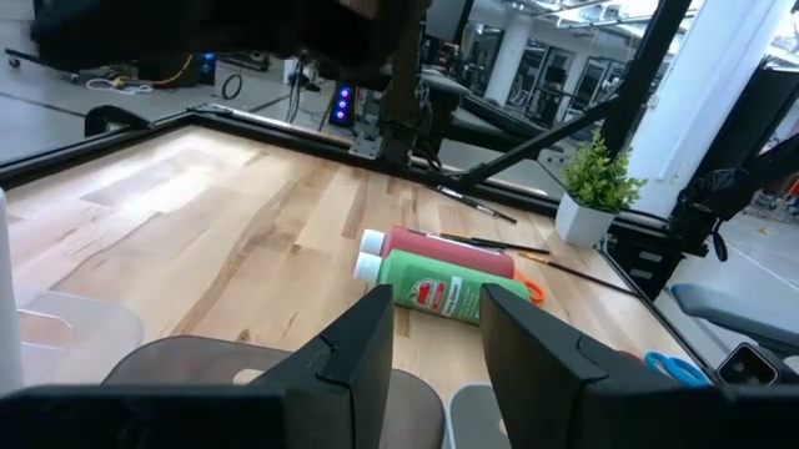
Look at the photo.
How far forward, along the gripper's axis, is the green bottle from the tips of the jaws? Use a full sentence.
Along the tool axis, the green bottle sits beyond the tool tip by 22.7 centimetres.
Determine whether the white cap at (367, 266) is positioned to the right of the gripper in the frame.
No.
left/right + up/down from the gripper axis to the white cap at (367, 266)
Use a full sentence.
To line the gripper up with the white cap at (367, 266) in its own frame, it should move 4.4 centimetres to the left and 10.5 centimetres down.
